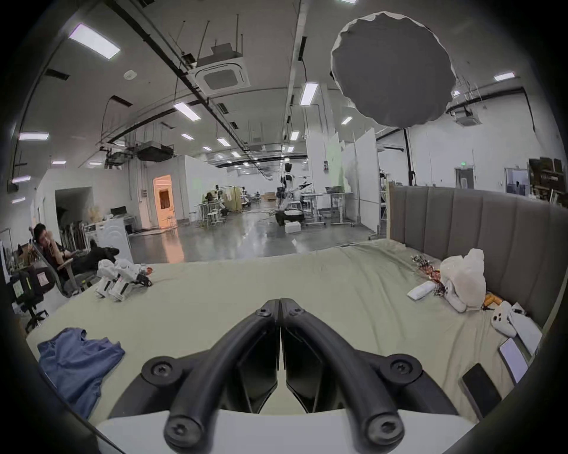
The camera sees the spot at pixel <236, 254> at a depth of 259 cm.
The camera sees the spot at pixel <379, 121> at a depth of 90 cm.
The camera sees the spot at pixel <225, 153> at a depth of 710 cm.
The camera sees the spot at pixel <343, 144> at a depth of 368 cm.
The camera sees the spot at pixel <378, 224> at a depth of 247 cm.
